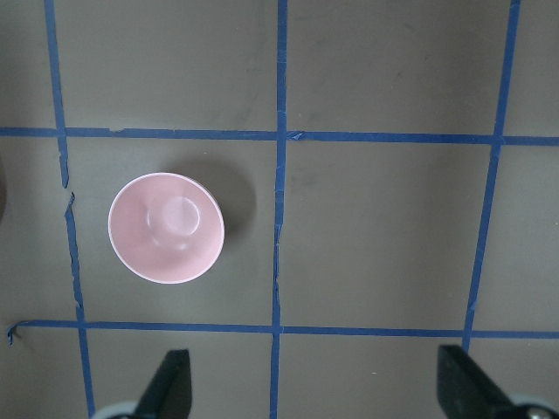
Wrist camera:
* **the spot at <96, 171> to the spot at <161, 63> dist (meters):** 0.14
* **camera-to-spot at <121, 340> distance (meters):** 0.51
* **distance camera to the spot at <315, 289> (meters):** 0.49
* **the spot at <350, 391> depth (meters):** 0.52
